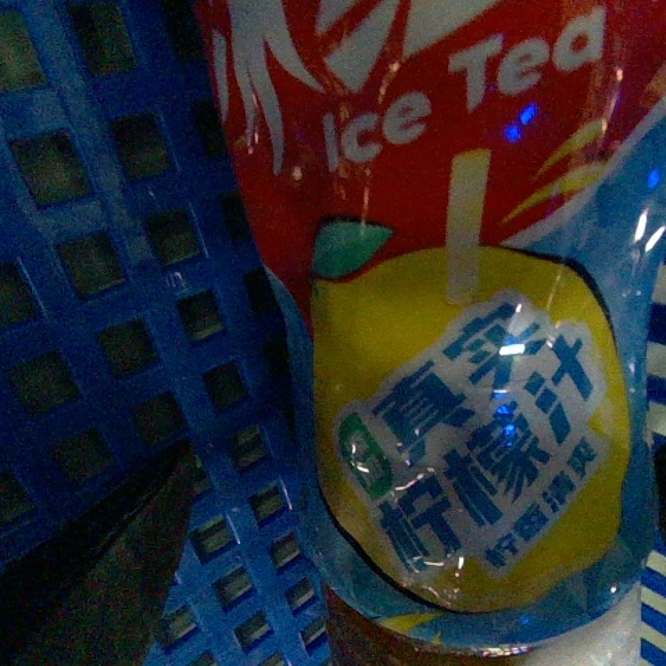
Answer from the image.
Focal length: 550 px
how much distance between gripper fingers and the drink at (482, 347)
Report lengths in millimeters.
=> Straight-line range from the fingertips to the drink at (482, 347): 42mm.
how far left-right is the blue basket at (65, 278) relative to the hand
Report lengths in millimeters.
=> Centering the tool tip on the blue basket at (65, 278) calls for a sideways translation of 54mm left.
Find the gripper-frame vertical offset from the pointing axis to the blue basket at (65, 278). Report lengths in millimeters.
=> The tool-frame vertical offset from the gripper line to the blue basket at (65, 278) comes out to 36mm up.
